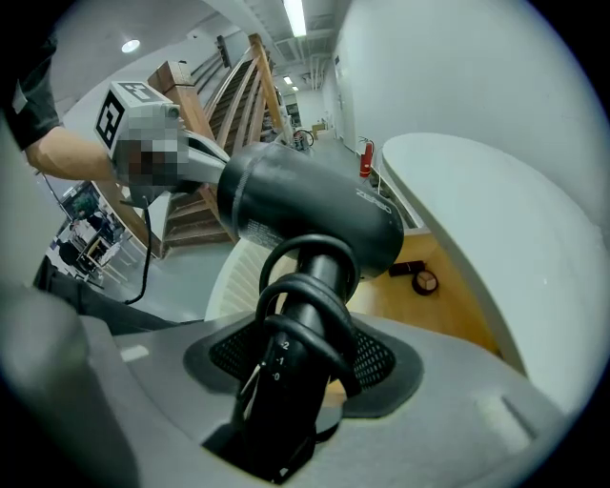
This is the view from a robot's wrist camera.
Q: How far off is the barrel located at (306, 214) from the point at (259, 231)?
A: approximately 3.0 cm
Q: Please tell me whether the barrel located at (306, 214) or the point at (361, 134) is farther from the camera.
A: the point at (361, 134)
Q: Depth to the point at (173, 214), please.
A: approximately 149.4 cm
